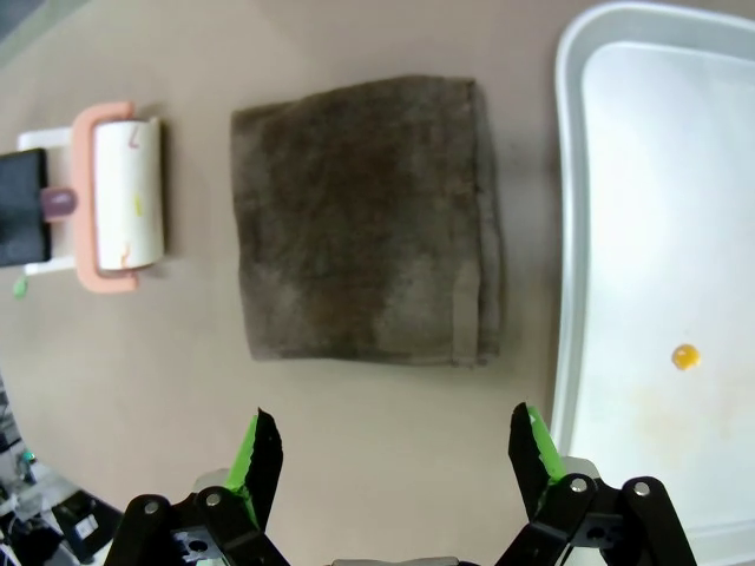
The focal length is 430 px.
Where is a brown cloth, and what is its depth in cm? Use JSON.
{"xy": [367, 218], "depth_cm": 24.4}
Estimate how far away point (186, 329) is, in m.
0.319
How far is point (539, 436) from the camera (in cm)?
10.8
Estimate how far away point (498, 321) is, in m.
0.230
